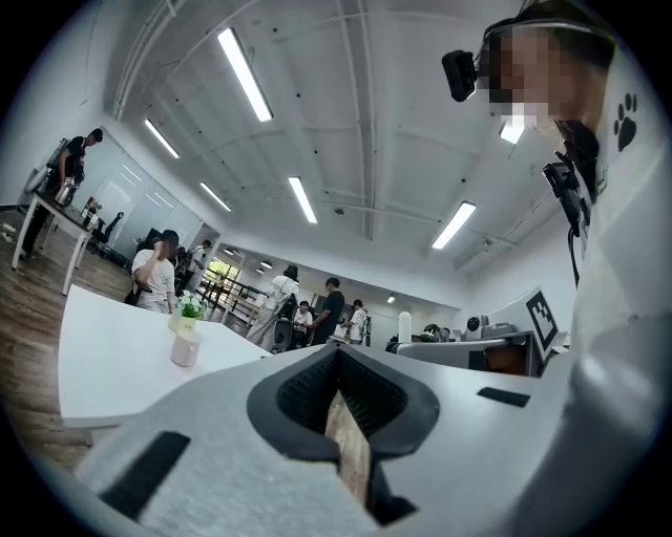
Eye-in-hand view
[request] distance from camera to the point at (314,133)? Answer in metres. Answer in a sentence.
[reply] From where the picture was taken, the point at (314,133) is about 2.215 metres away.
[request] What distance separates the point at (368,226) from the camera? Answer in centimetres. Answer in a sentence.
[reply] The point at (368,226) sits 376.2 centimetres from the camera.
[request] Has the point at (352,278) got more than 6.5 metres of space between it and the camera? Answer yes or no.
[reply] no
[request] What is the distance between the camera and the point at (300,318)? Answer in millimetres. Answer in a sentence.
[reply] The range from the camera to the point at (300,318) is 3418 millimetres.
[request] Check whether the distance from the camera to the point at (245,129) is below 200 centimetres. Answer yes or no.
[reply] no
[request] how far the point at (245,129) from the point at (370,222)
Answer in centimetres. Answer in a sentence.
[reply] Measured point to point, the point at (245,129) and the point at (370,222) are 345.3 centimetres apart.
